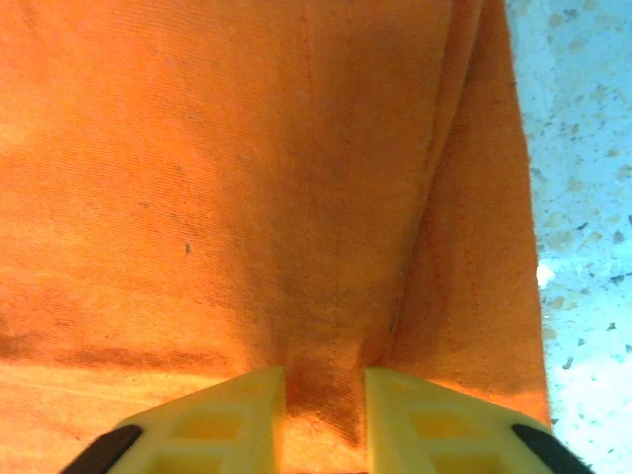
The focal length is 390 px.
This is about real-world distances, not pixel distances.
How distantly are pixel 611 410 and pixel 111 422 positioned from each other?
0.476 ft

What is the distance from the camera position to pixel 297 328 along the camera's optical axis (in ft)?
0.31

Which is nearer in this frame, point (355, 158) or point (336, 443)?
point (355, 158)

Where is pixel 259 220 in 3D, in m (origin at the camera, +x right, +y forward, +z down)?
(-0.013, 0.084, -0.004)

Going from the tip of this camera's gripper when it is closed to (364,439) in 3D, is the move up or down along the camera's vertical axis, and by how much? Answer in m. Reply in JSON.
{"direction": "down", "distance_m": 0.019}

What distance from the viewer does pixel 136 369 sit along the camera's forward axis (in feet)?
0.35

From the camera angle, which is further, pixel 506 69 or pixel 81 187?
pixel 81 187

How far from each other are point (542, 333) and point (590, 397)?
0.074 ft

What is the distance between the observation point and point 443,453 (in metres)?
0.06

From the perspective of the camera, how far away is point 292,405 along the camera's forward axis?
0.10 metres

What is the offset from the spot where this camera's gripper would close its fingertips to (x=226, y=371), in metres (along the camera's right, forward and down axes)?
(-0.025, 0.009, 0.000)

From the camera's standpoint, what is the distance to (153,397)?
0.360 feet

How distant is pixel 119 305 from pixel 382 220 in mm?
72

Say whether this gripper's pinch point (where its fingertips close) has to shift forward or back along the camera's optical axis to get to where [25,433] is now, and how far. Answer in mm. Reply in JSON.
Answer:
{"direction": "forward", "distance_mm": 45}

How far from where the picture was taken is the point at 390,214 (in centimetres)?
7.8

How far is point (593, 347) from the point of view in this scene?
0.09 m

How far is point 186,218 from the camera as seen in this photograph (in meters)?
0.09

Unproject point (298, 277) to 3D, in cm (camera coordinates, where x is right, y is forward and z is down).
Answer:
(-0.4, 8.8, 0.8)

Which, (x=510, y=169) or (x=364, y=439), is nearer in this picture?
(x=510, y=169)

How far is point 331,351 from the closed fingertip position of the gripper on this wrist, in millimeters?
8

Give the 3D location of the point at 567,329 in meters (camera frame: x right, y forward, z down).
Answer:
(0.057, 0.087, 0.020)

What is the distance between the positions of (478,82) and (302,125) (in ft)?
0.10

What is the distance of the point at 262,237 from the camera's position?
0.280ft

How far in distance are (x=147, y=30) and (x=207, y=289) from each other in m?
0.06

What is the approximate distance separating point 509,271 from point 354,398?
4.9 centimetres
